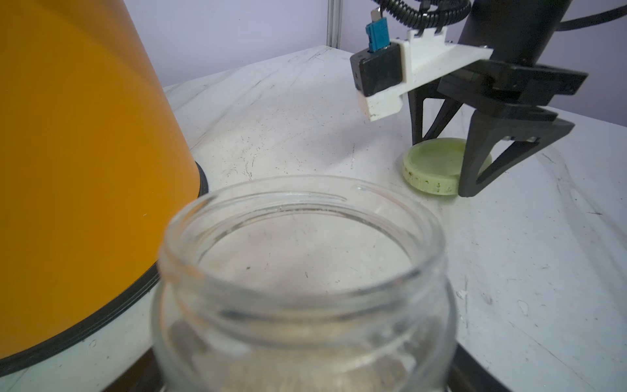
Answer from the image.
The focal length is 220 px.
### If the camera's axes are x right, y down, z forward, what are the coordinates of the jar relative to the camera, in meters?
(0.015, 0.064, 0.170)

### What is the vector from the point where the gripper's fingertips close together to the pale green lid? Camera axes: x right, y down, z forward. Unit: meters.
(0.135, -0.083, 0.146)

